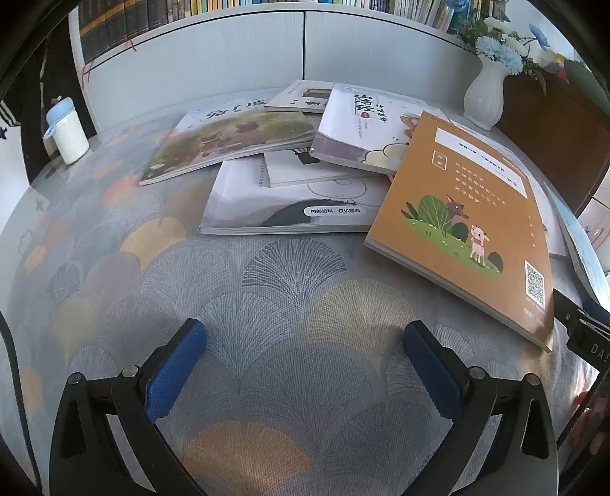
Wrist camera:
depth at the desk at x=267, y=305 (centimeters)	12
dist the desk at x=267, y=305 to the spot at pixel x=246, y=240 (centimeters)	4
spatial distance the spot at pixel x=162, y=313 to the spot at pixel x=102, y=272 (centimeters)	7
sensor-to-spot at pixel x=102, y=272 distance (centimeters)	12
the spot at pixel x=162, y=313 distance from viewpoint (centimeters)	11
